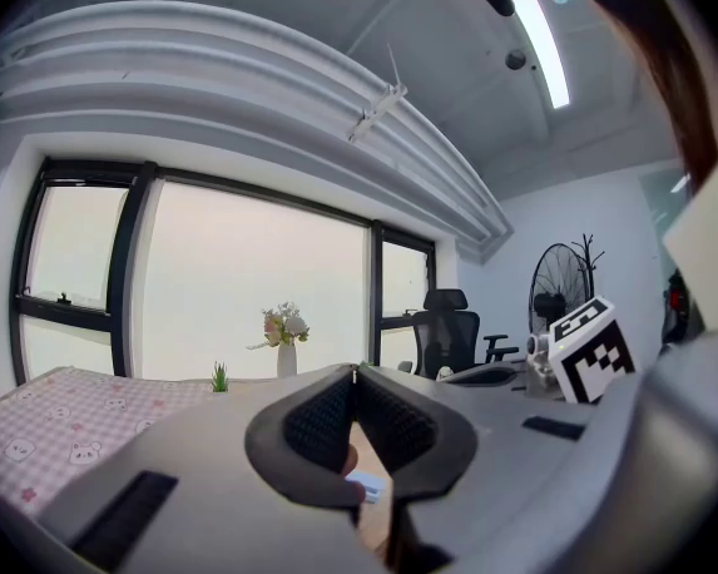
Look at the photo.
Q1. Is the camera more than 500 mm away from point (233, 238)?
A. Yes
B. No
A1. A

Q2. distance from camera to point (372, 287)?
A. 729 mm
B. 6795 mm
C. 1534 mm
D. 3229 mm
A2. C

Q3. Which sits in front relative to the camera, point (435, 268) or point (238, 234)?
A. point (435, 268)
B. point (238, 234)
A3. B

